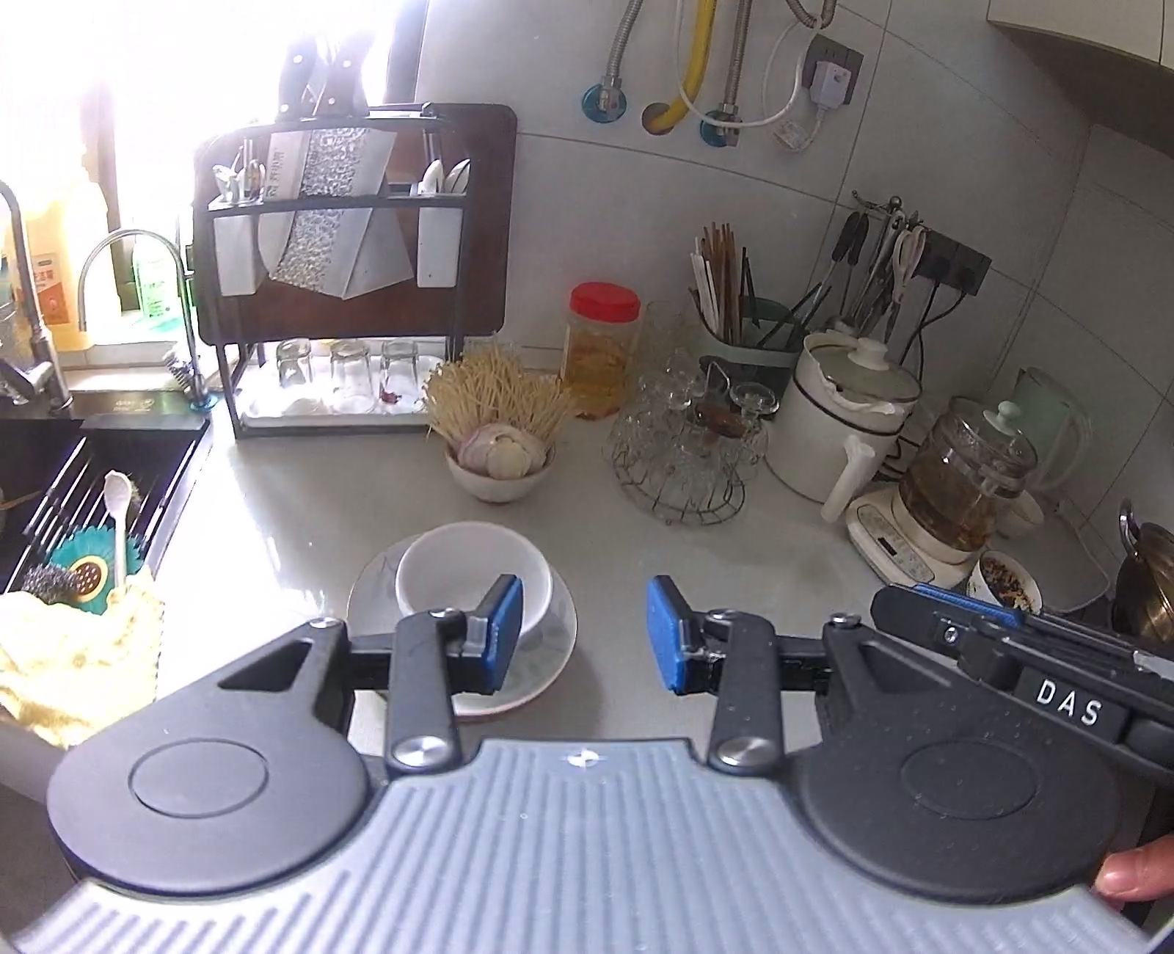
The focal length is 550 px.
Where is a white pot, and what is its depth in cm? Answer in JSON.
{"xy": [813, 455], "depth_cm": 68.3}
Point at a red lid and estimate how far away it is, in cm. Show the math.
Pixel: (609, 303)
Endpoints: (570, 297), (640, 307)
Apparent span = √((640 - 570)² + (307 - 297)²) = 71 px
True span ≈ 9.2 cm
Distance = focal length · true span / apparent span = 550 · 9.2 / 71 = 71.3 cm
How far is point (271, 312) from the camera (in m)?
0.591
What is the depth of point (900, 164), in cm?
68.7
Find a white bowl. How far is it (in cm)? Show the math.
Pixel: (454, 561)
Endpoints: (400, 562), (551, 586)
Apparent span = √((551 - 400)² + (586 - 562)²) = 153 px
True span ≈ 12.3 cm
Distance = focal length · true span / apparent span = 550 · 12.3 / 153 = 44.2 cm
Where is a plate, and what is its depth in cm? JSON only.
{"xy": [373, 610], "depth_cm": 42.8}
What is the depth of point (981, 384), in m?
1.031
